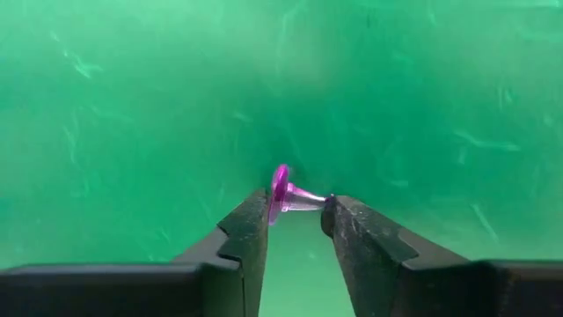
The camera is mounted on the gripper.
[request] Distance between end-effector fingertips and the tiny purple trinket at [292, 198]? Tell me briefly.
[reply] The distance separating the tiny purple trinket at [292, 198] from the fingertips is 2.5 centimeters.
